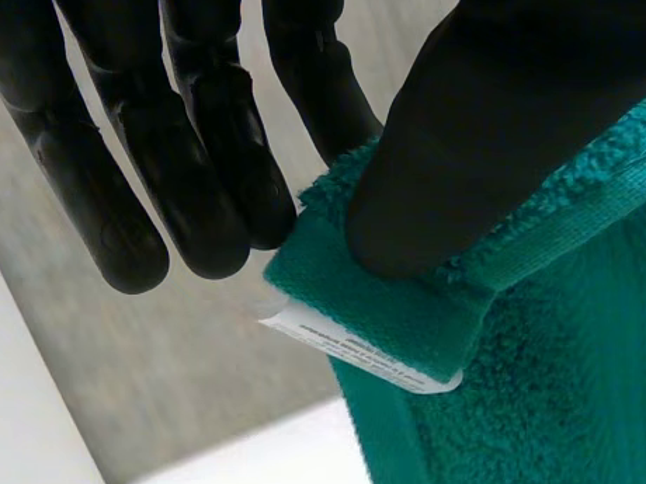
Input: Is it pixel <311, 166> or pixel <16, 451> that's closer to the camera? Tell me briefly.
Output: Pixel <16, 451> is closer to the camera.
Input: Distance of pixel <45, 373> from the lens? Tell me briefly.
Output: Maybe 0.669 m.
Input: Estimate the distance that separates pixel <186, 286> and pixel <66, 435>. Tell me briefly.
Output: It comes to 0.241 m.
